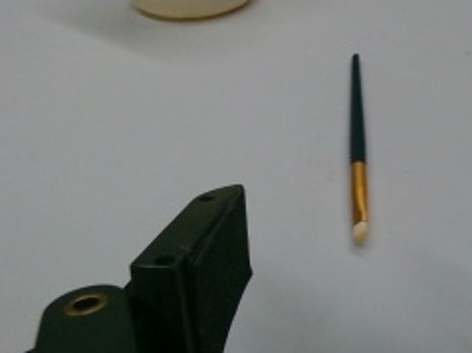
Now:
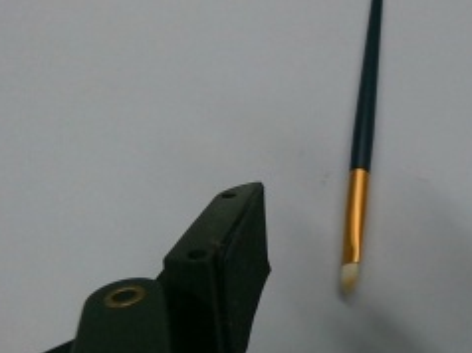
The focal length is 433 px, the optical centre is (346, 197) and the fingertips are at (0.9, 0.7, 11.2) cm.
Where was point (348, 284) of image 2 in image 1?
[359, 240]
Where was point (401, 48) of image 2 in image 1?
[379, 92]
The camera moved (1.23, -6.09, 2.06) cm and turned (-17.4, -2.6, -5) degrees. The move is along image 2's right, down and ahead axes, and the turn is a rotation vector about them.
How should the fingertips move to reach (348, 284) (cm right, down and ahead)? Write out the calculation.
Same point in image 1: (359, 240)
Lens distortion: small
Without the rotation = (359, 240) rotated by (17.4, 2.6, 5) degrees = (381, 109)
Disparity in y = 109 − 284 = -175 px
Pixels from centre = 109 − 197 = -88 px
Depth = (focal length × move down − pixels from centre × move ahead) ÷ disparity = (433 × (-6.09) − (-88) × 2.06) ÷ (-175) = (-2636.97 − (-181.28)) ÷ (-175) = -2455.69 ÷ (-175) = 14.0 cm
Right of the camera = (x − centre x) × depth ÷ focal length = (348 − 346) × 14.0 ÷ 433 = 0.1 cm
Down from the camera = (y − centre y) × depth ÷ focal length = (284 − 197) × 14.0 ÷ 433 = 2.8 cm
Offset = (right, down, depth) − fingertips = (0.1, 2.8, 14.0) − (0.9, 0.7, 11.2) = (-0.8, 2.1, 2.8) cm
Between the fingers? no
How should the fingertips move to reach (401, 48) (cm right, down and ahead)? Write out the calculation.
Same point in image 1: (379, 92)
Lens distortion: small
Without the rotation = (379, 92) rotated by (17.4, 2.6, 5) degrees = (421, -59)
Disparity in y = -59 − 48 = -107 px
Pixels from centre = -59 − 197 = -256 px
Depth = (focal length × move down − pixels from centre × move ahead) ÷ disparity = (433 × (-6.09) − (-256) × 2.06) ÷ (-107) = (-2636.97 − (-527.36)) ÷ (-107) = -2109.61 ÷ (-107) = 19.7 cm
Right of the camera = (x − centre x) × depth ÷ focal length = (401 − 346) × 19.7 ÷ 433 = 2.5 cm
Down from the camera = (y − centre y) × depth ÷ focal length = (48 − 197) × 19.7 ÷ 433 = -6.8 cm
Offset = (right, down, depth) − fingertips = (2.5, -6.8, 19.7) − (0.9, 0.7, 11.2) = (1.6, -7.5, 8.5) cm
Between the fingers? no
